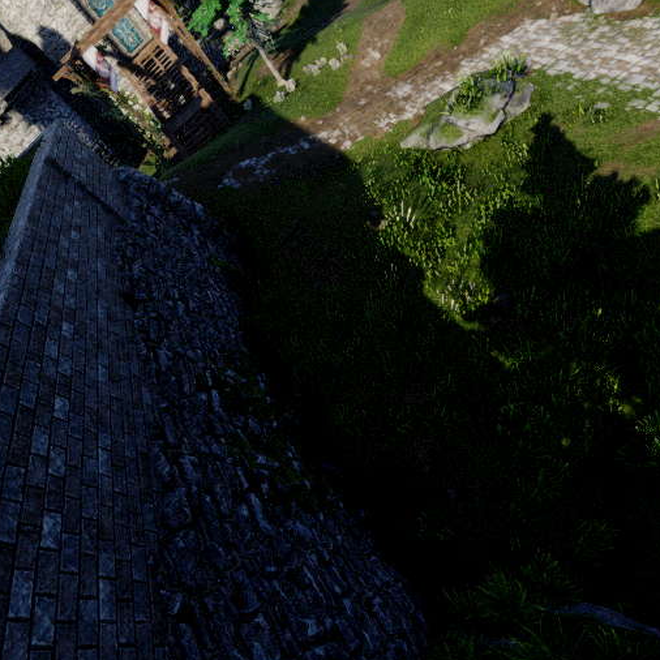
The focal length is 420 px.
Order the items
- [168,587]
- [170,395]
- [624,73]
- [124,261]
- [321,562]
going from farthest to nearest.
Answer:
1. [624,73]
2. [124,261]
3. [170,395]
4. [321,562]
5. [168,587]

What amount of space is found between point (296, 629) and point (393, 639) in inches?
70.9

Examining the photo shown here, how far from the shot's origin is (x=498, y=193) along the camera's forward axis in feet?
38.7

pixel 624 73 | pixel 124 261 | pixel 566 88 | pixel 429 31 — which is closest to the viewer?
pixel 124 261

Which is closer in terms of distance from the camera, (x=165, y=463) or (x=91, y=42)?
(x=165, y=463)

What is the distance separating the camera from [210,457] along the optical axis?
624 centimetres

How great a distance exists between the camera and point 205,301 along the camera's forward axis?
10.3 m

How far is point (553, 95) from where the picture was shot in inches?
542

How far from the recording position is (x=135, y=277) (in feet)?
28.2

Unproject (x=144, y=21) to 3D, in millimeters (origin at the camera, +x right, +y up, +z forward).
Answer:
(-12821, 21143, 29026)

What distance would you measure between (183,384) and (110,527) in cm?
327

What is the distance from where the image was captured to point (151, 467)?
5256mm

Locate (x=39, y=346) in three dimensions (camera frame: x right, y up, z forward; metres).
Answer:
(-3.57, -0.20, 5.04)

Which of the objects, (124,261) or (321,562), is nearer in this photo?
(321,562)

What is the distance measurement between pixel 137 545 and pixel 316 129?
19.3 metres

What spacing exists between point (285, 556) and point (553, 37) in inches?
736

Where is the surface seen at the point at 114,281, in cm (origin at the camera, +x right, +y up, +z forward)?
(-414, 93, 793)

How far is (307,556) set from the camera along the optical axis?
6067 mm

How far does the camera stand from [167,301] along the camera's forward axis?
29.3 feet

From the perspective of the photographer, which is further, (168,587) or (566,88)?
(566,88)

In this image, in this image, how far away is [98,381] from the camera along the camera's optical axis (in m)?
5.53

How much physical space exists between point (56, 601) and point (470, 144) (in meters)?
15.6

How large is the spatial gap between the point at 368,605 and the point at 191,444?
3.58 m
